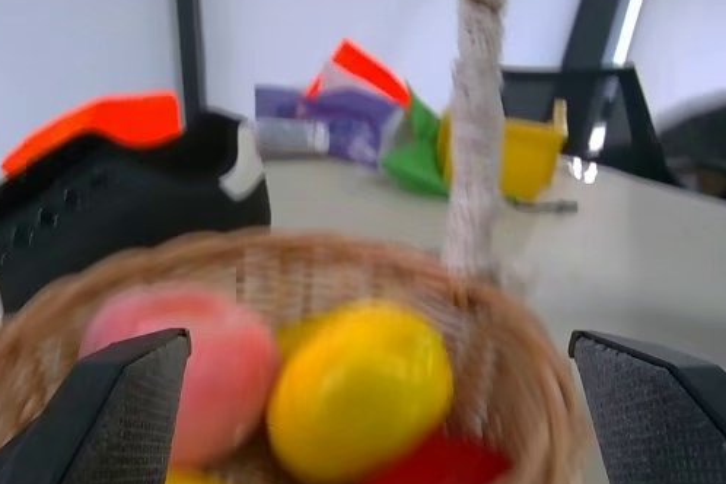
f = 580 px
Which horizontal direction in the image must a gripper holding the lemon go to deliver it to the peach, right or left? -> left
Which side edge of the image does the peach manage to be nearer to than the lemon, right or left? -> left
